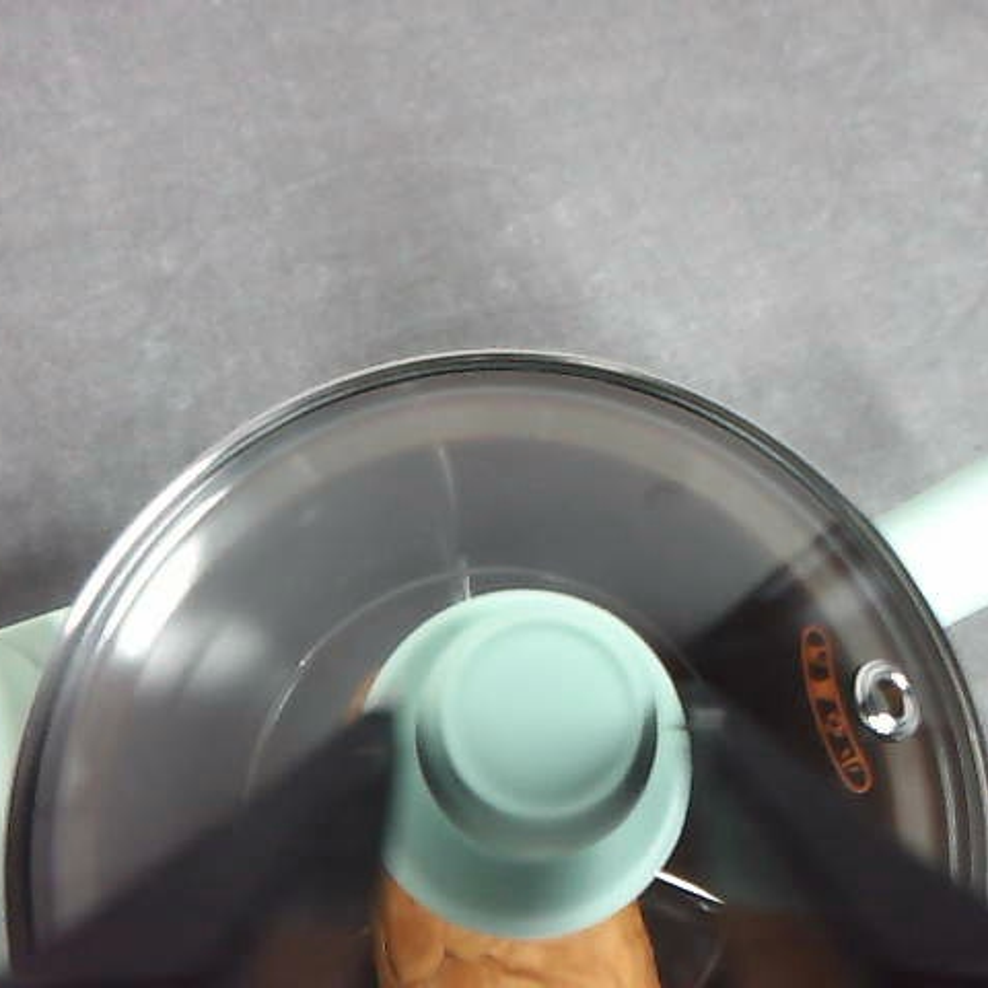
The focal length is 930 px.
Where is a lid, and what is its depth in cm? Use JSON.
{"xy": [416, 488], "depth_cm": 18.4}
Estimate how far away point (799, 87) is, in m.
0.421
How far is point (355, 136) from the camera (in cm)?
39.0
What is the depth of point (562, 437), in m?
0.182
